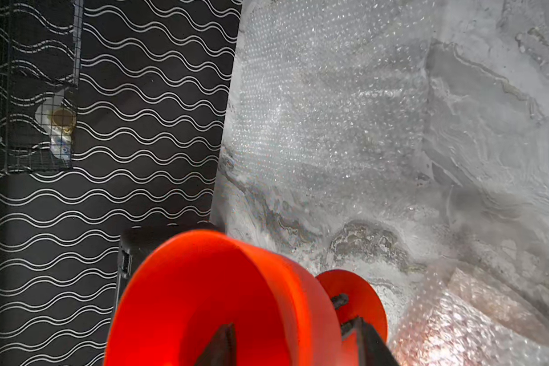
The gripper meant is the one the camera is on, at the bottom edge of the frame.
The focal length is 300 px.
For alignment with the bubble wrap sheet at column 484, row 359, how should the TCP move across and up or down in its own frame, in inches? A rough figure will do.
right 7 inches and down 7 inches
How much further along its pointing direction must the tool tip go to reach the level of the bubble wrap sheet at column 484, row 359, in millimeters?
111 millimeters
